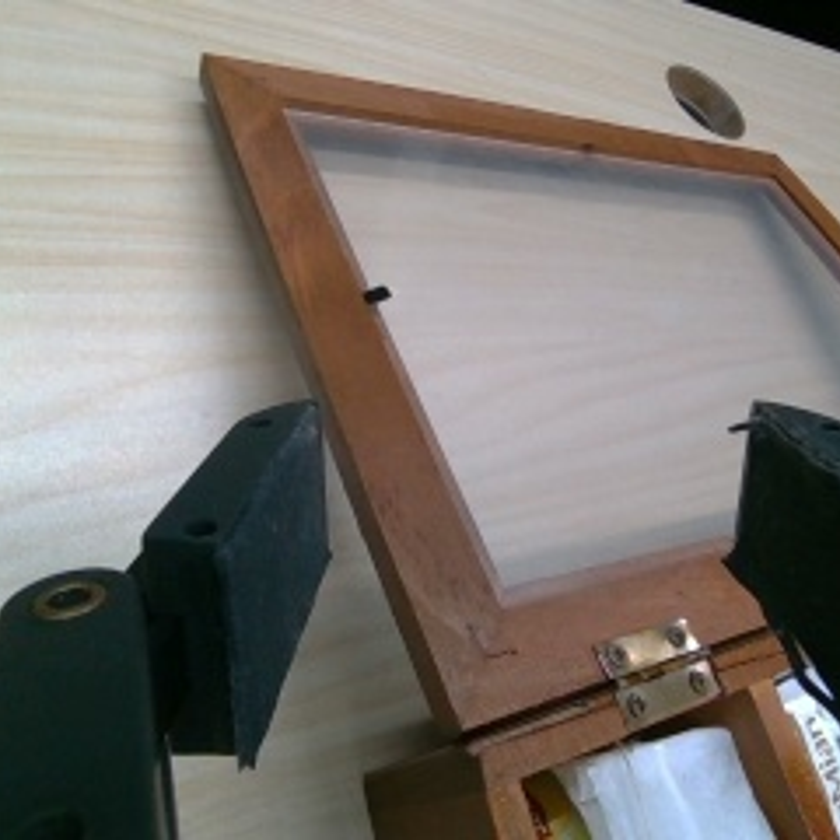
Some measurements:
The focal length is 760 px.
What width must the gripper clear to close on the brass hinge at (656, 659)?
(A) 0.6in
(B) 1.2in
A
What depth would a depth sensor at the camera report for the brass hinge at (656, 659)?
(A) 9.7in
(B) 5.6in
B
